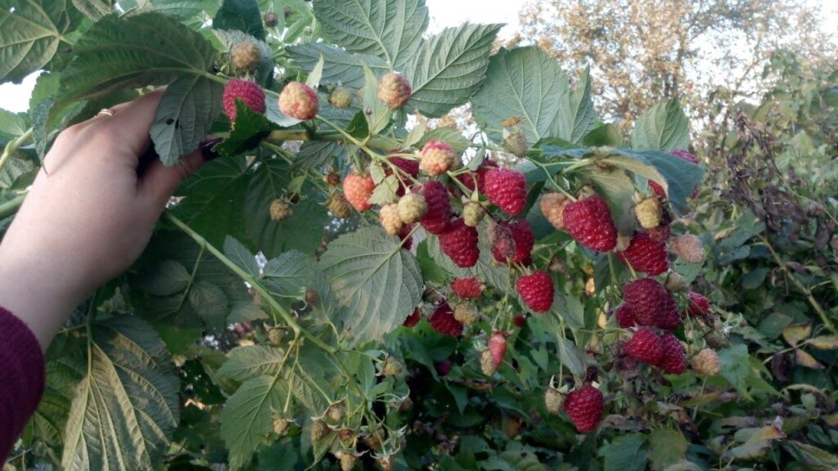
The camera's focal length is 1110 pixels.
Input: I'd like the distance from the camera to the green leaf seen at (133, 56).
a. 339 millimetres b. 510 millimetres
Output: b. 510 millimetres
Input: I'd like the distance from the camera to the ripe red raspberry seen at (591, 224).
a. 466 millimetres b. 994 millimetres c. 219 millimetres d. 103 millimetres
Output: a. 466 millimetres
Input: Now find how far the ripe red raspberry seen at (591, 224) is from the green leaf seen at (133, 56).
a. 222 millimetres b. 358 millimetres c. 138 millimetres d. 577 millimetres
Output: a. 222 millimetres
Input: Any idea how wide the ripe red raspberry seen at (591, 224) is?
a. 39 millimetres b. 19 millimetres
Output: b. 19 millimetres
